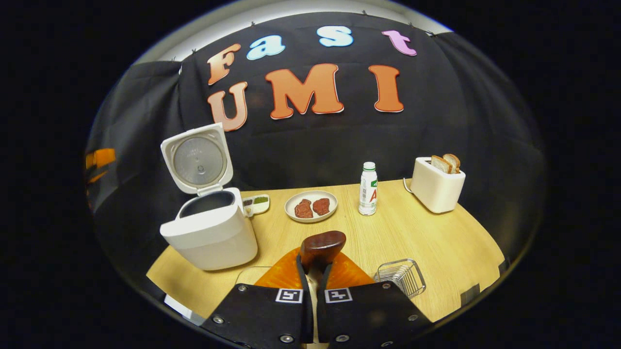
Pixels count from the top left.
Q: Is the surface at column 430, row 168 farther from the camera than the surface at column 350, row 284? Reply YES or NO.
A: YES
Q: Range to the surface at column 303, row 169 (inches)?
A: approximately 33.3 inches
Q: Can you measure the surface at column 237, row 181 to the surface at column 348, row 287 (inches)?
A: approximately 39.3 inches
